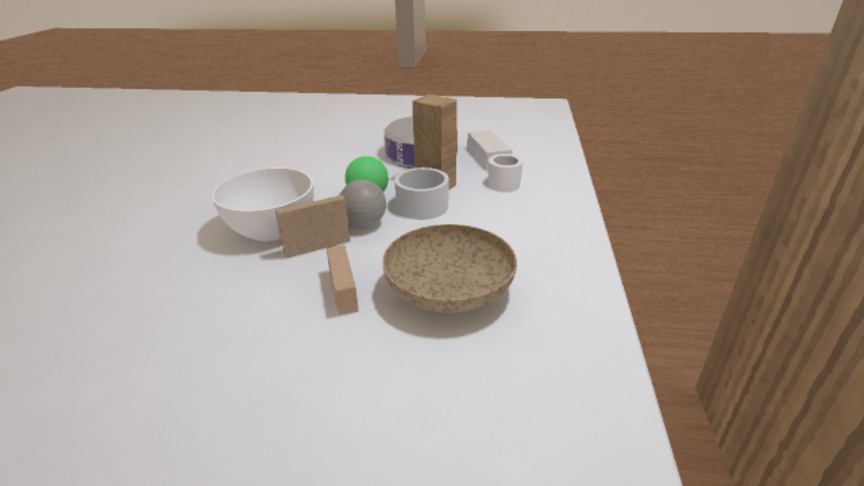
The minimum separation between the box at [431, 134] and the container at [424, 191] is 0.5 centimetres.
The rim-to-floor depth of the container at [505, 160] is 2.2 centimetres.
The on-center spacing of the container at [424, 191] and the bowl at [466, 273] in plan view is 13.2 centimetres.
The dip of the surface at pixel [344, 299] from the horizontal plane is 89°.
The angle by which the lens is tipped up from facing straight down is 58°.
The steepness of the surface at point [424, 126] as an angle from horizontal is 90°.
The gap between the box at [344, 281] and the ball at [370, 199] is 4.7 centimetres.
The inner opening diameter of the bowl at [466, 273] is 9.4 centimetres.
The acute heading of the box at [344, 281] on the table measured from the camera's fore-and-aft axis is 15°.
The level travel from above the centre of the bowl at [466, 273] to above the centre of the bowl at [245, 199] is 18.3 centimetres.
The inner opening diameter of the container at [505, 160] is 2.5 centimetres.
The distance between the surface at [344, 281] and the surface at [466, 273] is 9.3 centimetres.
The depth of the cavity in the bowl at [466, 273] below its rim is 2.2 centimetres.
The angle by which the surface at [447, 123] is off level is 90°.
